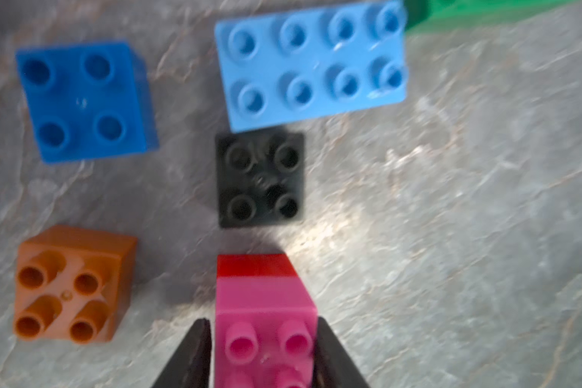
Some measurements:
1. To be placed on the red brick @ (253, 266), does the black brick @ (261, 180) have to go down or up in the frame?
down
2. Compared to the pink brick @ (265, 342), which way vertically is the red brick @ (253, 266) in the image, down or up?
up
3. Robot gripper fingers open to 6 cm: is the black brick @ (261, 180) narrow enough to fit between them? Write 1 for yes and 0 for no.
1
